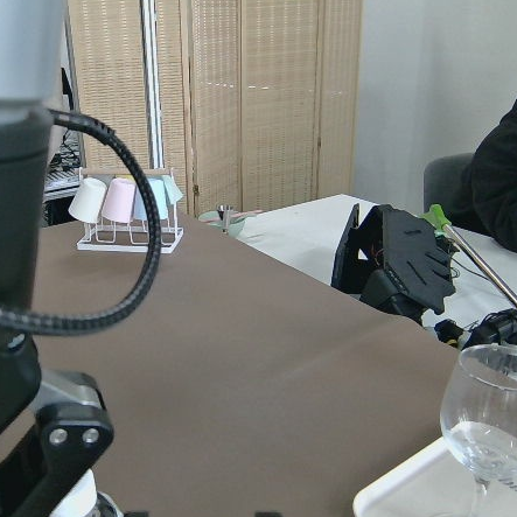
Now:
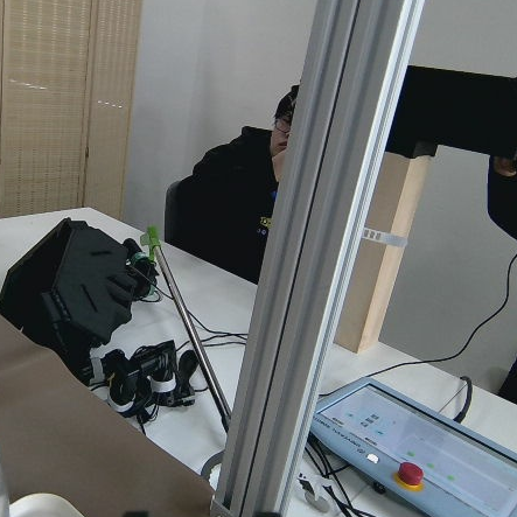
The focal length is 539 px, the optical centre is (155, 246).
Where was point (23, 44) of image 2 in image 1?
[259, 49]
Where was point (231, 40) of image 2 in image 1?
[463, 4]
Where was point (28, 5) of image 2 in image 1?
[262, 12]
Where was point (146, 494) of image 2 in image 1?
out of view
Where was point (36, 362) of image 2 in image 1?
[396, 326]
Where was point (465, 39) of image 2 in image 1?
out of view
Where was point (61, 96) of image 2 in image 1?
[293, 92]
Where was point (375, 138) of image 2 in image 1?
out of view
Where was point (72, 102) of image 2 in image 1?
[304, 96]
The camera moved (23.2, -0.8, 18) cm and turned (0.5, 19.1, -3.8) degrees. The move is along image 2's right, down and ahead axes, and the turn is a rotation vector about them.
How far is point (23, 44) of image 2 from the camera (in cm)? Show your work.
Same point in image 1: (259, 49)
Lens distortion: small
Corrected for the turn = (259, 49) rotated by (-0.5, -19.1, 3.8) degrees = (90, 58)
Disparity in x = 90 - 23 = 67 px
Pixels from centre = 90 - 155 = -65 px
Depth = (focal length * move right - pixels from centre * move ahead) / disparity = (539 * 23.2 - (-65) * 18) / 67 = (12504.8 - (-1170)) / 67 = 13674.8 / 67 = 204.1 cm
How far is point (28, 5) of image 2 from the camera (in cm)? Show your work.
Same point in image 1: (262, 12)
Lens distortion: small
Corrected for the turn = (262, 12) rotated by (-0.5, -19.1, 3.8) degrees = (95, 22)
Disparity in x = 95 - 28 = 67 px
Pixels from centre = 95 - 155 = -60 px
Depth = (focal length * move right - pixels from centre * move ahead) / disparity = (539 * 23.2 - (-60) * 18) / 67 = (12504.8 - (-1080)) / 67 = 13584.8 / 67 = 202.8 cm
